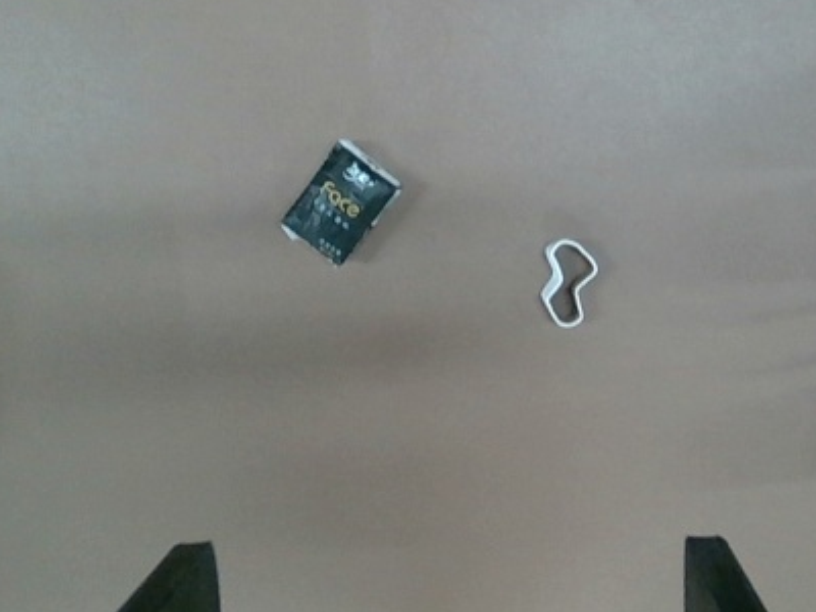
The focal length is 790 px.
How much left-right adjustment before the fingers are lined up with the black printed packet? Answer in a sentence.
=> The left-right offset of the black printed packet with respect to the end effector is 0.096 m left.
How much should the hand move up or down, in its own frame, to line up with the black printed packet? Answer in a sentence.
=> On the wrist cam picture, the black printed packet is away from where the fingers aim, vertically, by 0.066 m up.
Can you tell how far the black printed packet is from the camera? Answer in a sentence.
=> The range from the camera to the black printed packet is 0.572 m.
